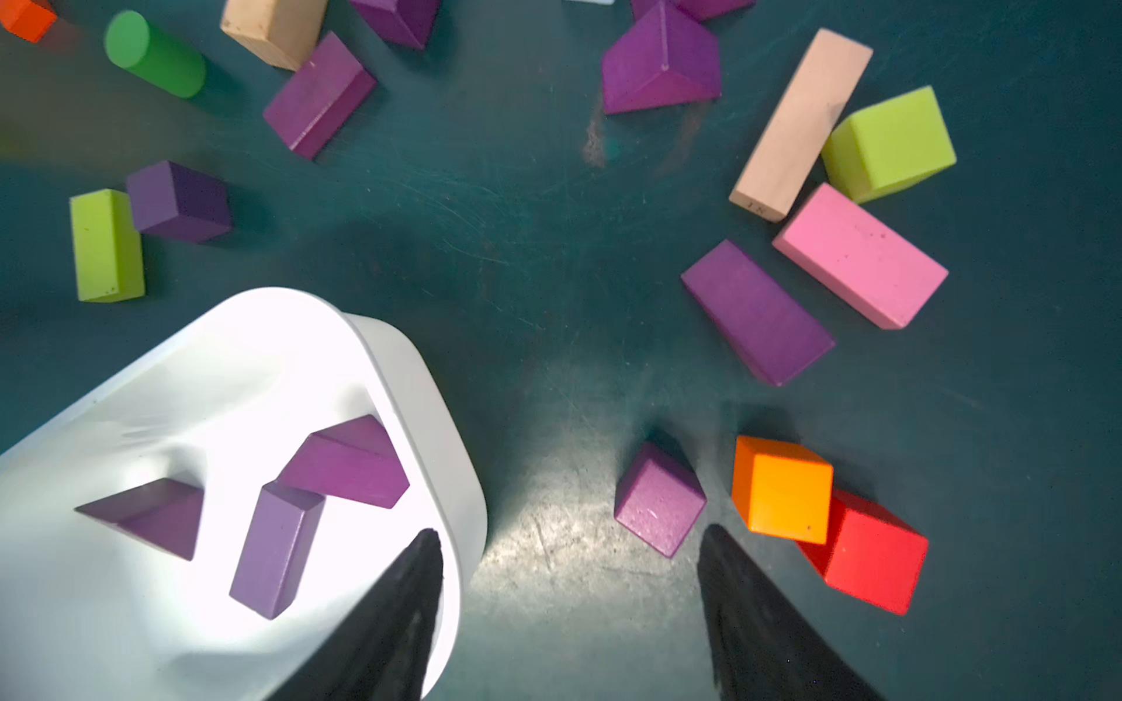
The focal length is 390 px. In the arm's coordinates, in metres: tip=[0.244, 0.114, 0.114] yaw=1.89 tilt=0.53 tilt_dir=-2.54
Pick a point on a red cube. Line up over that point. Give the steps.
Red cube: at (871, 556)
Where the gripper would land: (596, 450)
Error right in the picture ≈ 0.108 m
Error up in the picture ≈ -0.027 m
Picture right, in the arm's axes = (cos(yaw), sin(yaw)) = (cos(1.89), sin(1.89)) = (-0.314, 0.949)
Picture up, in the arm's axes = (-sin(yaw), cos(yaw)) = (-0.949, -0.314)
Move = error right * picture right + error up * picture up = 0.108 * (-0.314, 0.949) + (-0.027) * (-0.949, -0.314) = (-0.008, 0.111) m
Target = tip + move = (0.244, 0.114) + (-0.008, 0.111) = (0.236, 0.225) m
Distance to move = sqrt((-0.008)^2 + 0.111^2) = 0.111 m
Already lined up (within 0.02 m)? 0.111 >= 0.02, so no
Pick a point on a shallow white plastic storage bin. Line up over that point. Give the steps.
Shallow white plastic storage bin: at (123, 624)
Where the gripper would land: (596, 450)
Error right in the picture ≈ -0.237 m
Error up in the picture ≈ -0.084 m
Picture right, in the arm's axes = (cos(yaw), sin(yaw)) = (cos(1.89), sin(1.89)) = (-0.314, 0.949)
Picture up, in the arm's axes = (-sin(yaw), cos(yaw)) = (-0.949, -0.314)
Move = error right * picture right + error up * picture up = -0.237 * (-0.314, 0.949) + (-0.084) * (-0.949, -0.314) = (0.154, -0.199) m
Target = tip + move = (0.244, 0.114) + (0.154, -0.199) = (0.398, -0.085) m
Distance to move = sqrt(0.154^2 + (-0.199)^2) = 0.252 m
Already lined up (within 0.02 m)? 0.252 >= 0.02, so no
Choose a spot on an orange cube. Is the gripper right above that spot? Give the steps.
Orange cube: at (781, 478)
Where the gripper would land: (596, 450)
Error right in the picture ≈ 0.077 m
Error up in the picture ≈ -0.001 m
Picture right, in the arm's axes = (cos(yaw), sin(yaw)) = (cos(1.89), sin(1.89)) = (-0.314, 0.949)
Picture up, in the arm's axes = (-sin(yaw), cos(yaw)) = (-0.949, -0.314)
Move = error right * picture right + error up * picture up = 0.077 * (-0.314, 0.949) + (-0.001) * (-0.949, -0.314) = (-0.023, 0.073) m
Target = tip + move = (0.244, 0.114) + (-0.023, 0.073) = (0.221, 0.187) m
Distance to move = sqrt((-0.023)^2 + 0.073^2) = 0.077 m
Lined up (within 0.02 m)? 0.077 >= 0.02, so no
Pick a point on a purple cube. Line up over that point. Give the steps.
Purple cube: at (777, 337)
Where the gripper would land: (596, 450)
Error right in the picture ≈ 0.078 m
Error up in the picture ≈ 0.052 m
Picture right, in the arm's axes = (cos(yaw), sin(yaw)) = (cos(1.89), sin(1.89)) = (-0.314, 0.949)
Picture up, in the arm's axes = (-sin(yaw), cos(yaw)) = (-0.949, -0.314)
Move = error right * picture right + error up * picture up = 0.078 * (-0.314, 0.949) + 0.052 * (-0.949, -0.314) = (-0.074, 0.058) m
Target = tip + move = (0.244, 0.114) + (-0.074, 0.058) = (0.170, 0.172) m
Distance to move = sqrt((-0.074)^2 + 0.058^2) = 0.094 m
Already lined up (within 0.02 m)? 0.094 >= 0.02, so no
